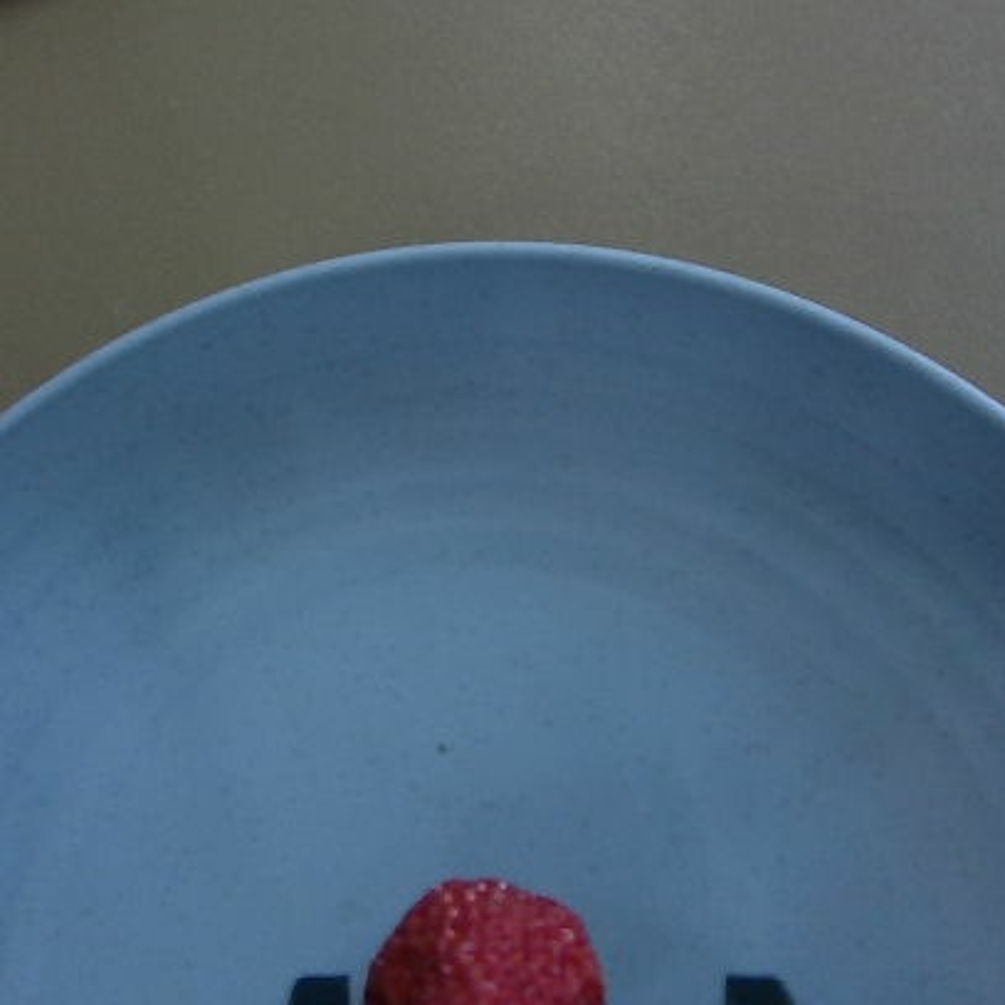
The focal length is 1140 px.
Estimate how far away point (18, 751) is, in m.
0.177
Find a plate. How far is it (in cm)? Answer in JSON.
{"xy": [386, 559], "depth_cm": 18.6}
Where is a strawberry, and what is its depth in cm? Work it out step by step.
Location: (485, 951)
Opposite edges: (383, 940), (591, 940)
Apparent span = 591 - 383 = 208 px
Actual span ≈ 2.8 cm
Distance from the camera = focal length * actual span / apparent span = 1140 * 2.8 / 208 = 15.3 cm
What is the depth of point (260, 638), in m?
0.186
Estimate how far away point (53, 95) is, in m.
0.237
